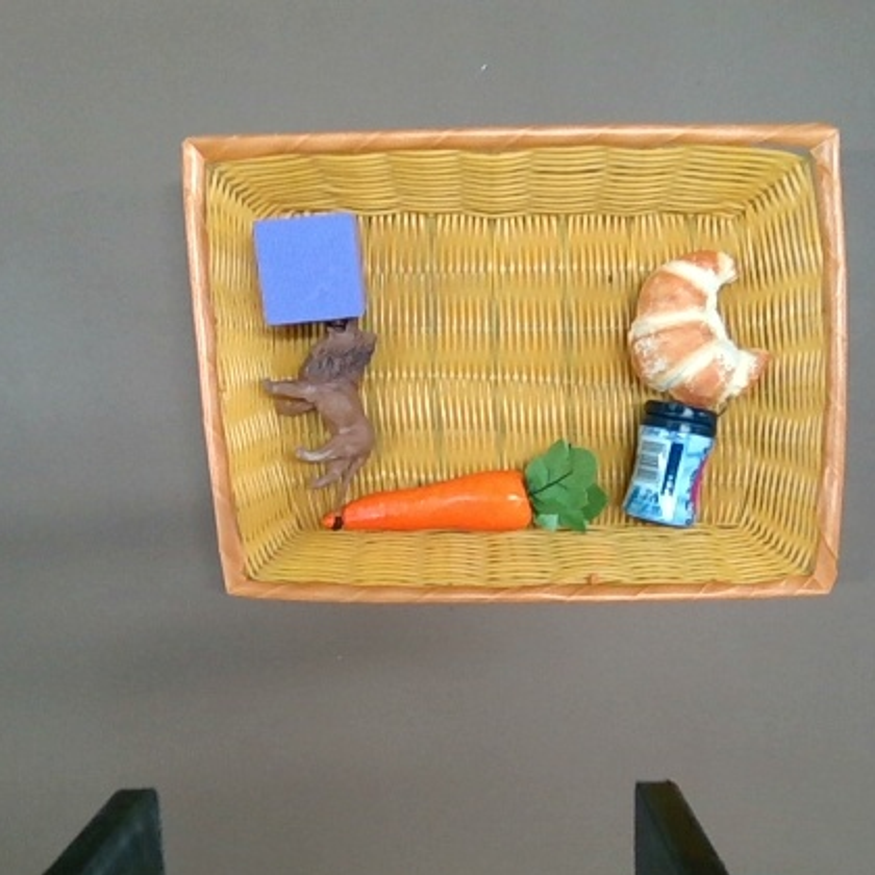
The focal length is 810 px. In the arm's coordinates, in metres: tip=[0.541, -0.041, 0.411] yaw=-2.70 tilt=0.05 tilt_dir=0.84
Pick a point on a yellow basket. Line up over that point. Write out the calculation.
Yellow basket: pixel (513, 142)
Where the gripper would land: (458, 516)
Offset right in the image ≈ 0.036 m
Offset up in the image ≈ 0.226 m
Image right, in the arm's axes = (cos(yaw), sin(yaw)) = (cos(-2.70), sin(-2.70)) = (-0.904, -0.427)
Image up, in the arm's axes = (-sin(yaw), cos(yaw)) = (0.427, -0.904)
Move = offset right × image right + offset up × image up = 0.036 × (-0.904, -0.427) + 0.226 × (0.427, -0.904) = (0.064, -0.220) m
Target = tip + move = (0.541, -0.041) + (0.064, -0.220) = (0.605, -0.261) m
Length of the move = √(0.064² + (-0.220)²) = 0.229 m
Lined up before moving (within 0.02 m)? 0.229 ≥ 0.02, so no
